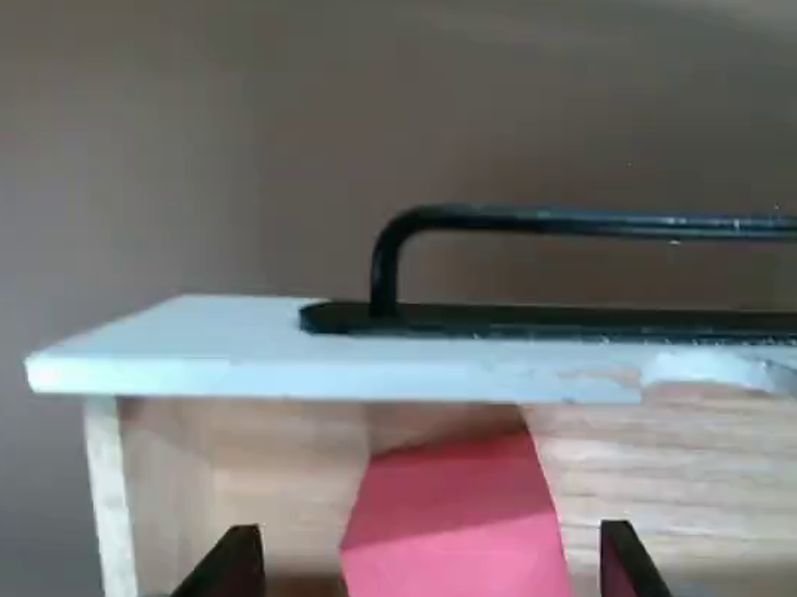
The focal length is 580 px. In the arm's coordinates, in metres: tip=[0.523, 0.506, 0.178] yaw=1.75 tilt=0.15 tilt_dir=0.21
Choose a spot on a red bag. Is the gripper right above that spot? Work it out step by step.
Red bag: pixel (451, 559)
Where the gripper would land: (437, 524)
Gap right in the image ≈ 0.004 m
Gap up in the image ≈ -0.001 m
Image right, in the arm's axes = (cos(yaw), sin(yaw)) = (cos(1.75), sin(1.75)) = (-0.178, 0.984)
Image up, in the arm's axes = (-sin(yaw), cos(yaw)) = (-0.984, -0.178)
Move = gap right × image right + gap up × image up = 0.004 × (-0.178, 0.984) + (-0.001) × (-0.984, -0.178) = (0.000, 0.004) m
Goal = tip + move = (0.523, 0.506) + (0.000, 0.004) = (0.523, 0.510) m
Length of the move = √(0.000² + 0.004²) = 0.004 m
Lined up (within 0.02 m)? 0.004 < 0.02, so yes
